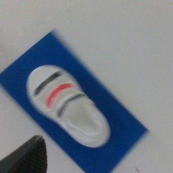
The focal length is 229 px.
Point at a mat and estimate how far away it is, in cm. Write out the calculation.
Pixel: (114, 121)
Edges: (22, 55), (122, 158)
Size in the image = √((122 - 22)² + (158 - 55)²) = 144 px
Physical size ≈ 18.7 cm
Depth = focal length · physical size / size in the image = 229 · 18.7 / 144 = 29.7 cm
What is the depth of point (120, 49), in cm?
32.1
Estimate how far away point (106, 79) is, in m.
0.31
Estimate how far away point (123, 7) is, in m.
0.33
